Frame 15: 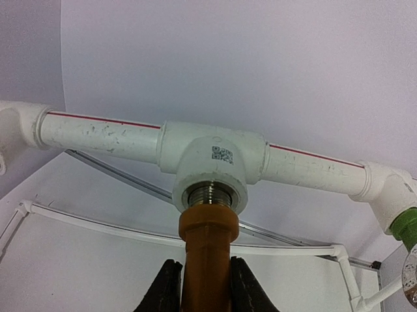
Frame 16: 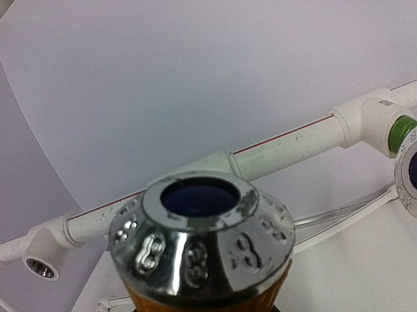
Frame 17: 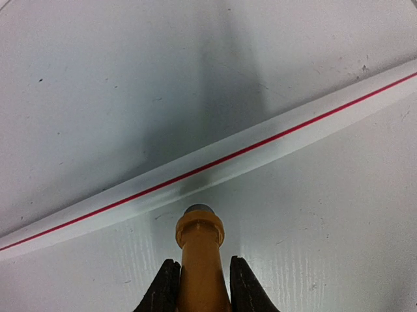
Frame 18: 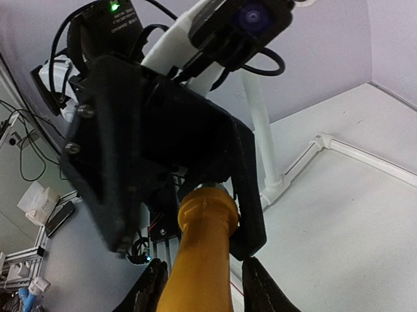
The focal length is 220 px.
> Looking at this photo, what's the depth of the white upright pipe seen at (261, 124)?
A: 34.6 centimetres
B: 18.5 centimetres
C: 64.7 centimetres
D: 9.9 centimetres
A
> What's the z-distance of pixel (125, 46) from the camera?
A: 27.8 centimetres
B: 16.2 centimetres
B
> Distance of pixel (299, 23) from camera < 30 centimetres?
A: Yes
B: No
B
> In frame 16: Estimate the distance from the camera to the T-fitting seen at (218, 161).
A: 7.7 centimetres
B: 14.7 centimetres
B
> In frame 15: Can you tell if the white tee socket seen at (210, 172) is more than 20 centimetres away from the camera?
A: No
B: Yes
A
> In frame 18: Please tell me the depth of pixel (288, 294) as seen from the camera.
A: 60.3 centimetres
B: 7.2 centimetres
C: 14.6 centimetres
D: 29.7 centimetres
D
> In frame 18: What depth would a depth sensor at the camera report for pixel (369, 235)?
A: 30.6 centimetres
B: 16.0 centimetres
A
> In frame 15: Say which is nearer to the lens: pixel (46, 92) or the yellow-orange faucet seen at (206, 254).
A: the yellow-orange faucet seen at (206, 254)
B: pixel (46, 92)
A
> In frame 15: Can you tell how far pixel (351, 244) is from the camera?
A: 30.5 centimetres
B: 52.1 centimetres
B
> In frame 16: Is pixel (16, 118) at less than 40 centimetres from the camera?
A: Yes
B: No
B
